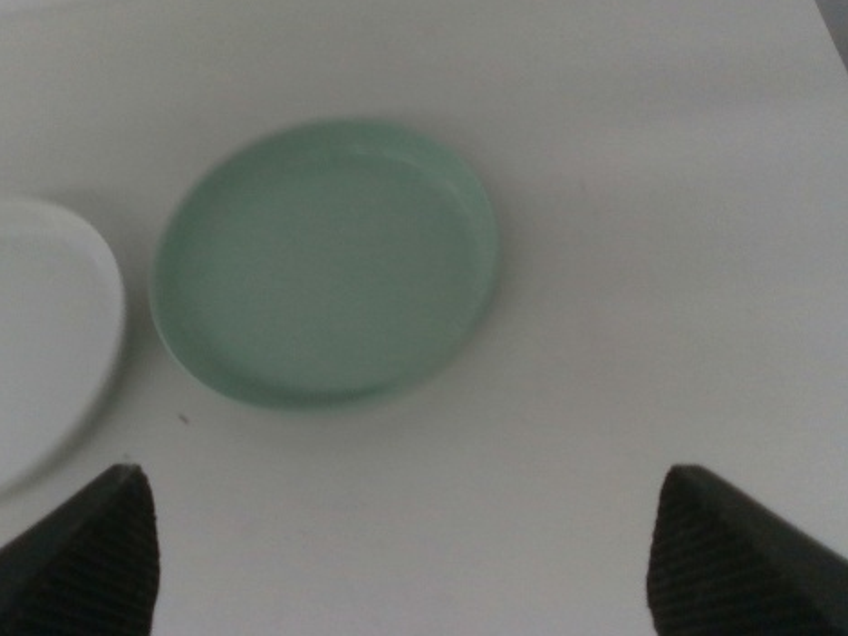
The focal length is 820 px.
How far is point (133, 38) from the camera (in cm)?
58.0
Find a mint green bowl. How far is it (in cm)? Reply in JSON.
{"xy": [325, 281], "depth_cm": 43.2}
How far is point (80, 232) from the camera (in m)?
0.47
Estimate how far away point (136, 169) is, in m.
0.51
